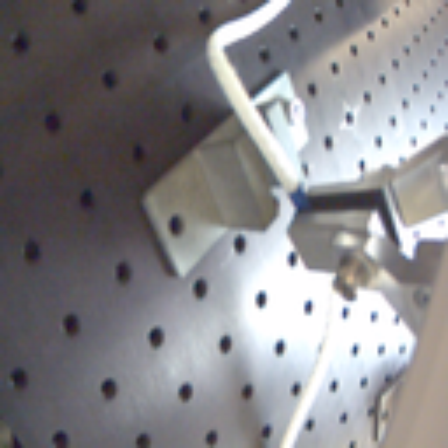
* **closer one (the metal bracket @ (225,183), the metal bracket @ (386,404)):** The metal bracket @ (225,183)
